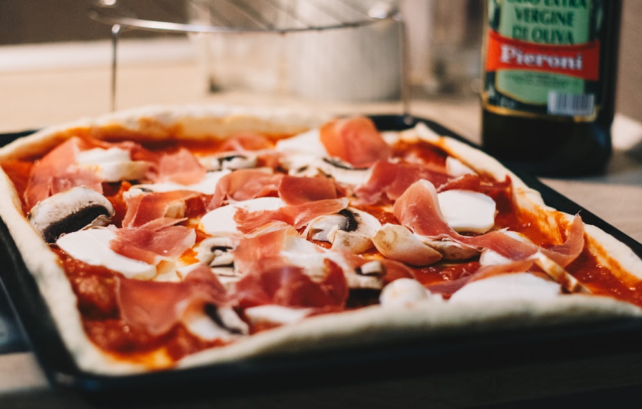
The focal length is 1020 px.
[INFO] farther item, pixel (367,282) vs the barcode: barcode
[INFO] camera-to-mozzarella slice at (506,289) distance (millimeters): 492
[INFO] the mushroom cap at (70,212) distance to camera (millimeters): 574
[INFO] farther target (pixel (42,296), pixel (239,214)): pixel (239,214)
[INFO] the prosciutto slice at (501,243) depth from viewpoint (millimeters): 555
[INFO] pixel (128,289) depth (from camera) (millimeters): 491
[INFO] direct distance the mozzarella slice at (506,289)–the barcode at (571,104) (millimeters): 247
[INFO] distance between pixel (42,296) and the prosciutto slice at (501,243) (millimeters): 243
